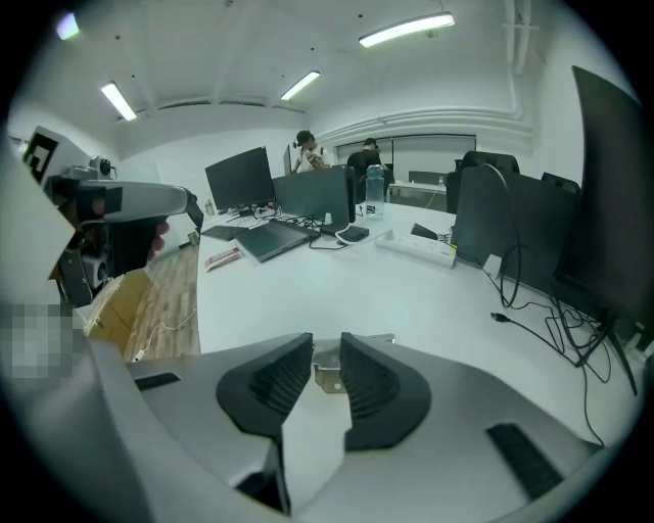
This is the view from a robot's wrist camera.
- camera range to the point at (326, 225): 0.640 meters
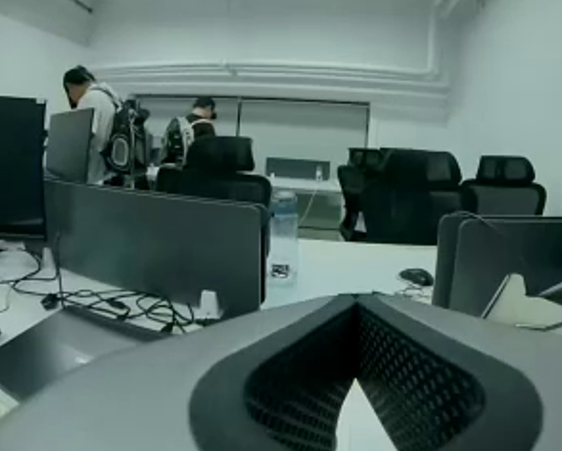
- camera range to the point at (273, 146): 3.841 meters
